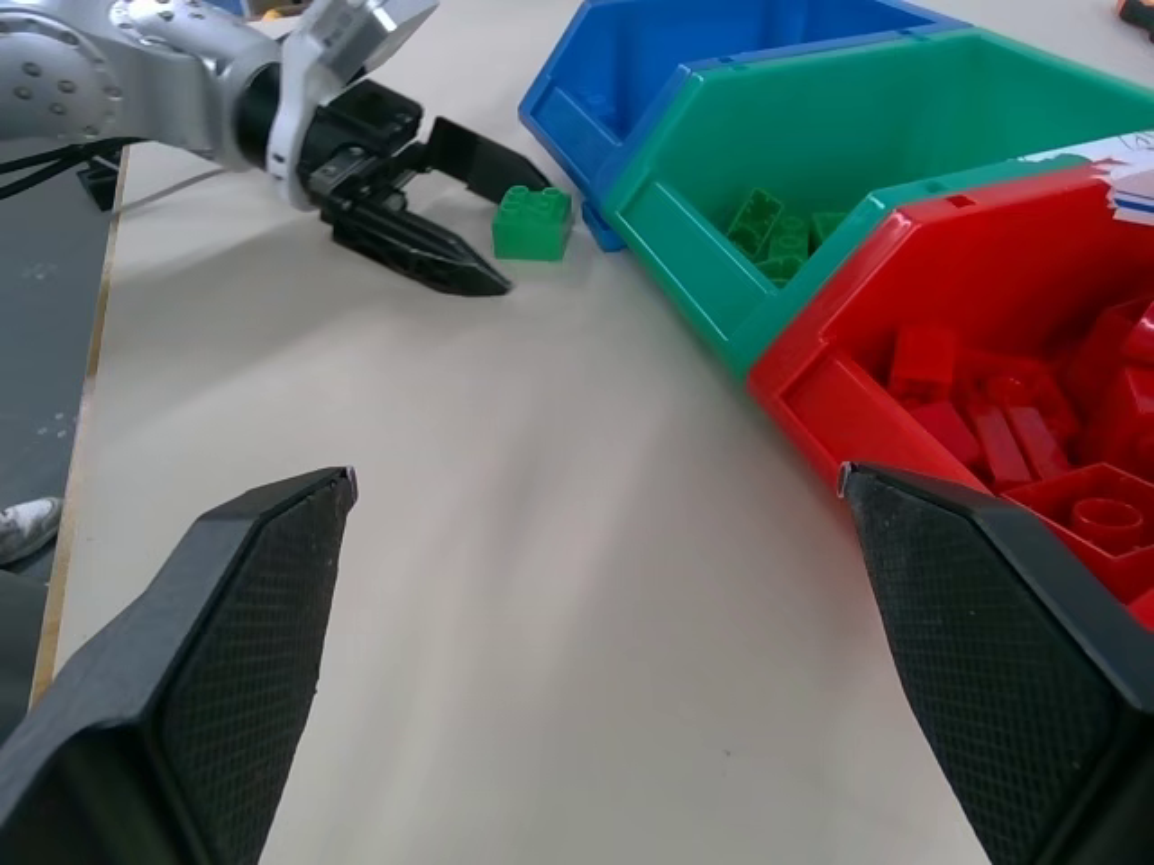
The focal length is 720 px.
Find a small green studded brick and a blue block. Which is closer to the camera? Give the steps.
Small green studded brick: pixel (534, 220), depth ≈ 32.6 cm
Blue block: pixel (622, 58), depth ≈ 37.7 cm
Depths: 32.6 < 37.7
Closer: small green studded brick
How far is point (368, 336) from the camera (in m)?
0.309
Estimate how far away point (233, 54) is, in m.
0.303
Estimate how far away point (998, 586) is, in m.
0.069
